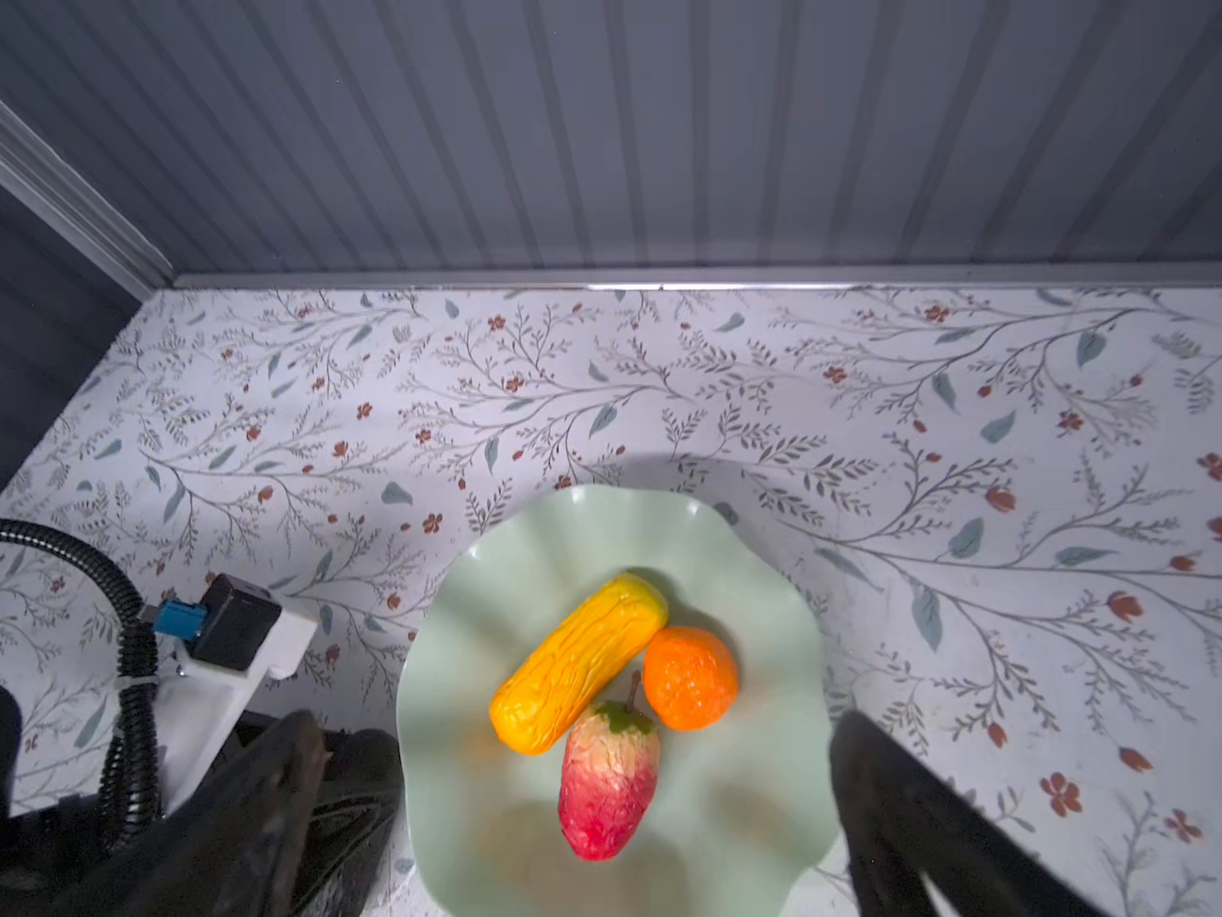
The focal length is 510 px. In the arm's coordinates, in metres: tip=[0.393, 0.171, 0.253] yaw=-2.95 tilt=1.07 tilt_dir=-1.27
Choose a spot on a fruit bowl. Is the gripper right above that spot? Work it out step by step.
Fruit bowl: at (738, 829)
Spot straight below the gripper: (657, 787)
Gap right in the image ≈ 0.038 m
Gap up in the image ≈ -0.016 m
Image right, in the arm's axes = (cos(yaw), sin(yaw)) = (cos(-2.95), sin(-2.95)) = (-0.982, -0.190)
Image up, in the arm's axes = (-sin(yaw), cos(yaw)) = (0.190, -0.982)
Move = gap right × image right + gap up × image up = 0.038 × (-0.982, -0.190) + (-0.016) × (0.190, -0.982) = (-0.040, 0.008) m
Goal = tip + move = (0.393, 0.171) + (-0.040, 0.008) = (0.353, 0.179) m
Length of the move = √((-0.040)² + 0.008²) = 0.041 m
Lined up (within 0.02 m)? 0.041 ≥ 0.02, so no
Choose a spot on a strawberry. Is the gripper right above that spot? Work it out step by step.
Strawberry: at (611, 759)
Spot straight below the gripper: (657, 787)
Gap right in the image ≈ -0.020 m
Gap up in the image ≈ 0.011 m
Image right, in the arm's axes = (cos(yaw), sin(yaw)) = (cos(-2.95), sin(-2.95)) = (-0.982, -0.190)
Image up, in the arm's axes = (-sin(yaw), cos(yaw)) = (0.190, -0.982)
Move = gap right × image right + gap up × image up = -0.020 × (-0.982, -0.190) + 0.011 × (0.190, -0.982) = (0.022, -0.007) m
Goal = tip + move = (0.393, 0.171) + (0.022, -0.007) = (0.415, 0.164) m
Length of the move = √(0.022² + (-0.007)²) = 0.023 m
Lined up (within 0.02 m)? 0.023 ≥ 0.02, so no
